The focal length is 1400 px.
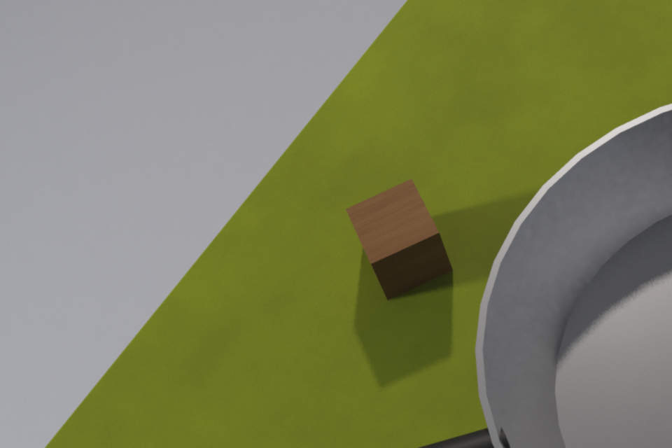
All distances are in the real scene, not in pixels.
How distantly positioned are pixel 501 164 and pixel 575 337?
10.3cm

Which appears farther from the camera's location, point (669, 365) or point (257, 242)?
point (257, 242)

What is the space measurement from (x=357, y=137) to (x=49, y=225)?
1037 mm

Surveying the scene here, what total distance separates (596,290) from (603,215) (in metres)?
0.033

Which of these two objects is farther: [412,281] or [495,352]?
[412,281]

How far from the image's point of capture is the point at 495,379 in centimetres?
56.3

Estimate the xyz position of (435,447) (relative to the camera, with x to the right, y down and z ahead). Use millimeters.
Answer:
(39, 87, 545)

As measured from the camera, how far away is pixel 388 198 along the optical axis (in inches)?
24.89

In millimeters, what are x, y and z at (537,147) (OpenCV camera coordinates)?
(96, -37, 667)

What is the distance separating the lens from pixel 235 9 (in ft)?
5.859

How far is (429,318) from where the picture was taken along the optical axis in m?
0.632

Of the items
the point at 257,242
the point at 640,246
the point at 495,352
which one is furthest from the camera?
the point at 257,242

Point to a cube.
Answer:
(400, 239)

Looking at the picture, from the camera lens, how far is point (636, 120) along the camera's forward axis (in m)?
0.606

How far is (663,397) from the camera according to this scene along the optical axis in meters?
0.579

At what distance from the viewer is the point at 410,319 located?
634 millimetres

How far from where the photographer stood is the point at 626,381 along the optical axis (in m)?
0.587

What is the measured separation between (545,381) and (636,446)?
0.046 m
